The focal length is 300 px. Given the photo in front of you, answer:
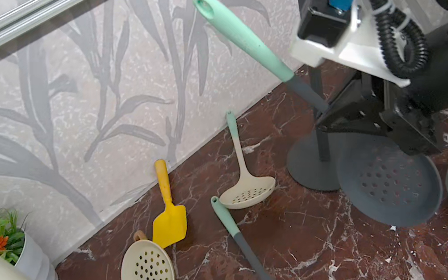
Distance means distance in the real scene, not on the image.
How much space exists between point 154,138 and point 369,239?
0.445 meters

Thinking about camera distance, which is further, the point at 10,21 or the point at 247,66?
the point at 247,66

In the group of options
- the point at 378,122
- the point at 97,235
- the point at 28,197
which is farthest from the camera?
the point at 97,235

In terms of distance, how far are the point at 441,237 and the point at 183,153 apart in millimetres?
502

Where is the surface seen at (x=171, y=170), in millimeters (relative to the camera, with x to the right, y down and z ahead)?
(-123, 66, 700)

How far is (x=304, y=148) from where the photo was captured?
1.957 feet

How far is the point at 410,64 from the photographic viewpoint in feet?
0.732

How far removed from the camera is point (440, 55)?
22.0 cm

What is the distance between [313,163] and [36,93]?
502mm

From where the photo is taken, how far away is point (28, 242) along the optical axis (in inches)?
19.71

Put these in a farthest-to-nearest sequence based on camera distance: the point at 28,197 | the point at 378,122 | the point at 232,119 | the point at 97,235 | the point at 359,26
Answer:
1. the point at 232,119
2. the point at 97,235
3. the point at 28,197
4. the point at 378,122
5. the point at 359,26

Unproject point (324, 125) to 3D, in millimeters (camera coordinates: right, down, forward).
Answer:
(105, -15, 321)

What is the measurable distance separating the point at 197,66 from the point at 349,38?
1.561ft

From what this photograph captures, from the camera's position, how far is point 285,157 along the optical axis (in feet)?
1.977

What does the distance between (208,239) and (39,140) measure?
0.343m

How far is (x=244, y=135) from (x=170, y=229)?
0.255 metres

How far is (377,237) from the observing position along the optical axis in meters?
0.448

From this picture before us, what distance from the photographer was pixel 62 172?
572 millimetres

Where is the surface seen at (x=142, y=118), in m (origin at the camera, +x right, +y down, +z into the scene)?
(-0.175, -0.043, 0.630)

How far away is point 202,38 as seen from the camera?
64.6 centimetres

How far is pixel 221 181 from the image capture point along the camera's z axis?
60.9 centimetres

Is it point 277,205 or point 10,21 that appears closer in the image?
point 10,21

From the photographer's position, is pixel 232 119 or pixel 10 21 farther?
pixel 232 119
